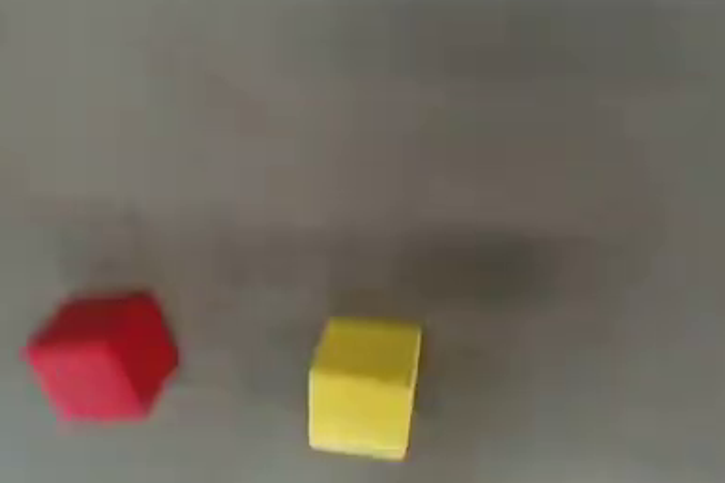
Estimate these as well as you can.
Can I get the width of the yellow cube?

That'd be about 5.2 centimetres.

